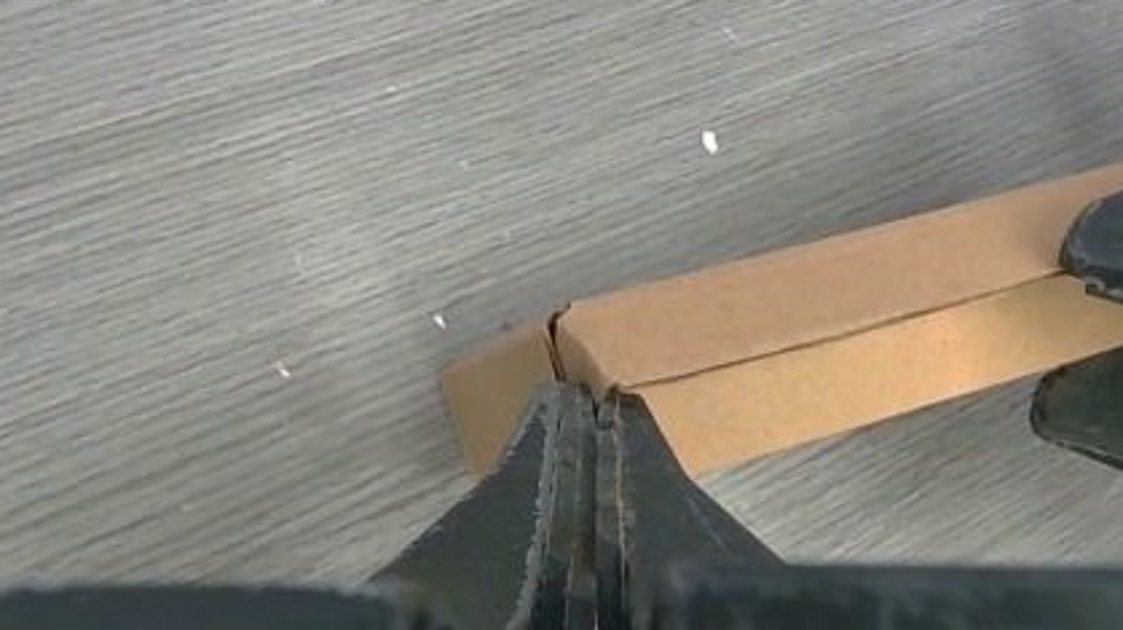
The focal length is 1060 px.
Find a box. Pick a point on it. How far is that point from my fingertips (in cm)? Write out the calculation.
Where the fingertips would meet: pixel (592, 421), depth ≈ 14.9 cm
Box: pixel (808, 341), depth ≈ 15.0 cm
Forward = object depth - fingertip depth = 15.0 - 14.9 = 0.1 cm
Right of the fingertips ≈ 3.1 cm
Down from the fingertips ≈ -1.1 cm
Straight-line distance = √(forward² + right² + down²) = √(0.1² + 3.1² + (-1.1)²) = 3.3 cm
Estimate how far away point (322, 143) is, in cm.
23.0
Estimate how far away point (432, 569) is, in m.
0.084
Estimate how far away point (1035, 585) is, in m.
0.035
